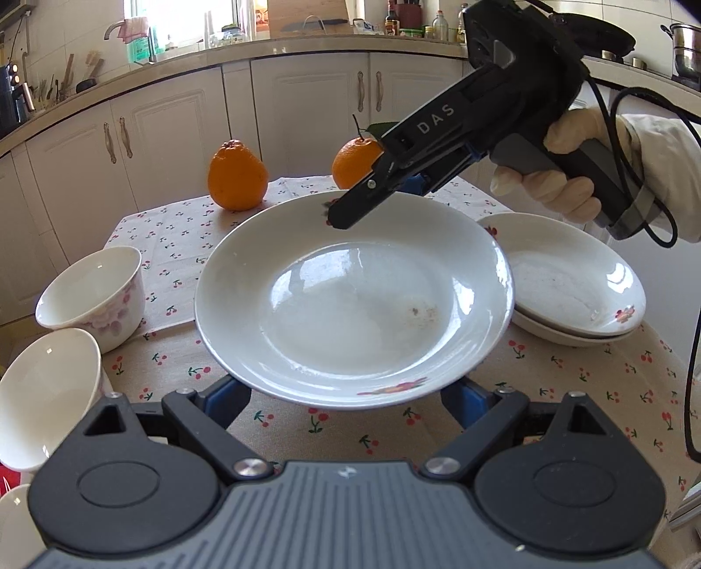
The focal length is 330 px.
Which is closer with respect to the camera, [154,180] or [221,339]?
[221,339]

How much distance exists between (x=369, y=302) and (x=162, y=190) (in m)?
1.02

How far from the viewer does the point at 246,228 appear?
0.646 ft

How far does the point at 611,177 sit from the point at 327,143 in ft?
3.29

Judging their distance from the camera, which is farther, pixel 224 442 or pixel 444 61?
pixel 444 61

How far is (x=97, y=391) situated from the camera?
0.429 ft

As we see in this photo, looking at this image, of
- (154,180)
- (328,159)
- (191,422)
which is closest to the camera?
(191,422)

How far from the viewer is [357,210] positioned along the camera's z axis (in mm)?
180

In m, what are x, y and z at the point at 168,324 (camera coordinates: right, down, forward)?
(-0.149, 0.026, 0.245)

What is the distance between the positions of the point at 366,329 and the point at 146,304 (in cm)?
22.0

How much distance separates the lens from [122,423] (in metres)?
0.07

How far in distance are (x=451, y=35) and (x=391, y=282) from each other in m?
1.42

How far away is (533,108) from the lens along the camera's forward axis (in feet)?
0.48

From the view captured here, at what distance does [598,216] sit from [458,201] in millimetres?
273

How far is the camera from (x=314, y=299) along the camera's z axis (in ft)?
0.61

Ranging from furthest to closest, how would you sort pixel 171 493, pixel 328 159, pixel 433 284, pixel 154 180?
1. pixel 328 159
2. pixel 154 180
3. pixel 433 284
4. pixel 171 493

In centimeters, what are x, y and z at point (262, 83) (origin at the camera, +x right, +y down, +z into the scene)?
(-25.8, -64.2, 82.3)

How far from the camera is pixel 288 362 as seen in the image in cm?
15.3

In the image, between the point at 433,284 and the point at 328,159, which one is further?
the point at 328,159

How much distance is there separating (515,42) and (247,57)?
0.90 meters

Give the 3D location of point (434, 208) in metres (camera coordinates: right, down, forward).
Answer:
(0.060, -0.060, 0.216)

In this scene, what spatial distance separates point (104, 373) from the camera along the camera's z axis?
0.15m

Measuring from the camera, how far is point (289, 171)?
1.03 m
